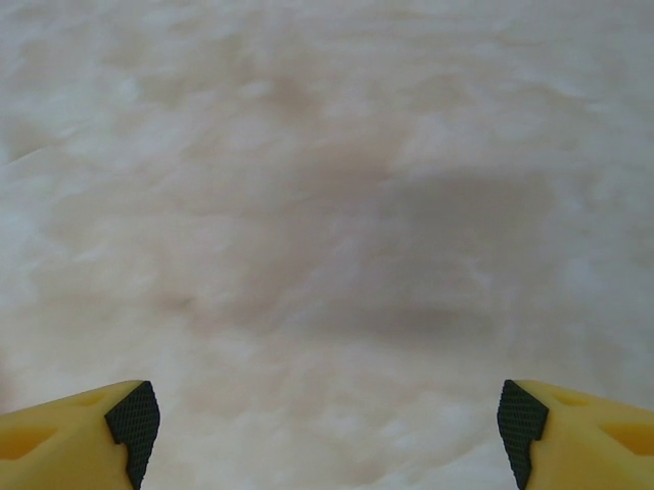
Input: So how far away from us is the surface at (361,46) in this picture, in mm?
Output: The camera is 241 mm from the surface at (361,46).
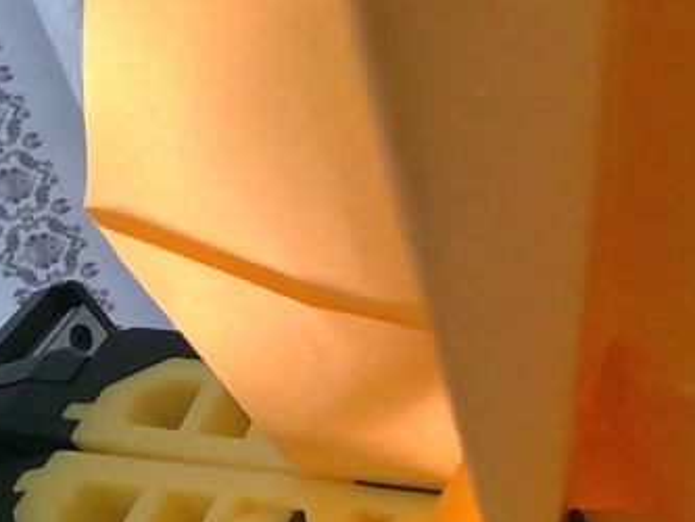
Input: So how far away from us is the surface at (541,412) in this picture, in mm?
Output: The camera is 78 mm from the surface at (541,412).
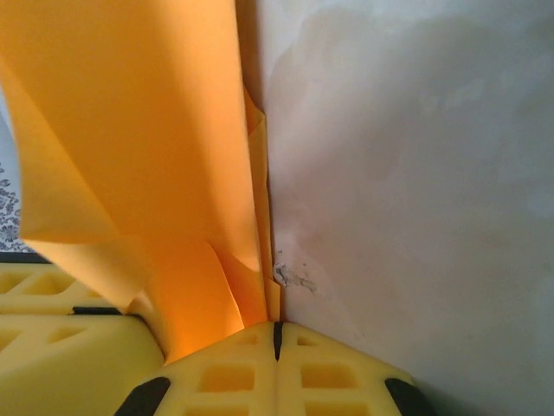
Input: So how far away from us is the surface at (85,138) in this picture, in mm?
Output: The camera is 61 mm from the surface at (85,138).
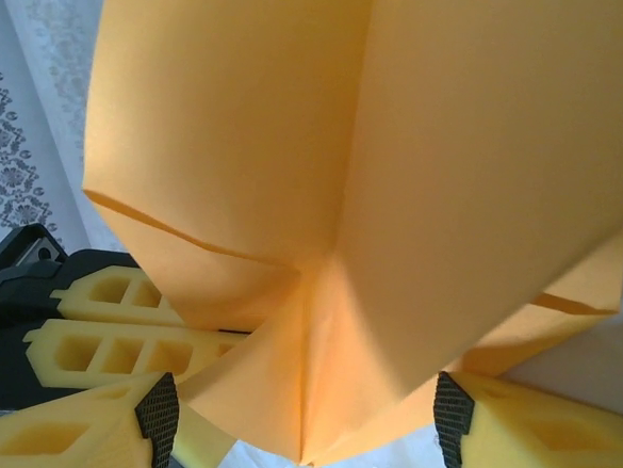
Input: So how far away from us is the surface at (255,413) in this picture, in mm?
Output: The camera is 106 mm from the surface at (255,413).
